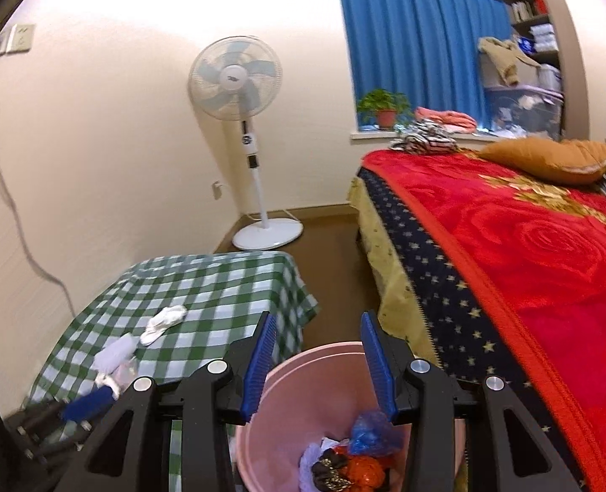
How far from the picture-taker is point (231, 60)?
926 mm

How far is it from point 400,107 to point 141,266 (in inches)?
69.71

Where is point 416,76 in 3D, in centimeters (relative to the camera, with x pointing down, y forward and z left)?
(-140.8, 165.0, -90.2)

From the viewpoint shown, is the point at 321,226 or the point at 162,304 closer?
the point at 162,304

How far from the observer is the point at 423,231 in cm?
34.2

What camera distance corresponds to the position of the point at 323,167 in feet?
4.870

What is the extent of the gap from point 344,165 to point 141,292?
1.292m

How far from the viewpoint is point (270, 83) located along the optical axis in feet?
3.425

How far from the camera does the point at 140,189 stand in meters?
0.717

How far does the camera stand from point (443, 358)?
0.818ft

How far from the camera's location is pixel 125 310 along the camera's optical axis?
448 millimetres

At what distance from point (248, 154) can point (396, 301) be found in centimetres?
110.8

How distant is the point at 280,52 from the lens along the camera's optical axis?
116.0 cm

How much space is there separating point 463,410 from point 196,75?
1353 millimetres

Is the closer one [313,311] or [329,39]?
[313,311]

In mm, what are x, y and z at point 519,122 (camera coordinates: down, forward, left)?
(-993, 1302, -1655)

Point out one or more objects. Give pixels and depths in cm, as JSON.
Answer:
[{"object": "dark floral cloth", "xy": [331, 474], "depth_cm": 29.9}, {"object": "standing fan", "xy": [249, 147], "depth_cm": 123.6}, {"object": "pink bin", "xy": [299, 383], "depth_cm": 31.5}, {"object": "blue plastic bag", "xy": [373, 434], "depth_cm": 33.9}]

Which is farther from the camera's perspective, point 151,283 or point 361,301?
point 361,301
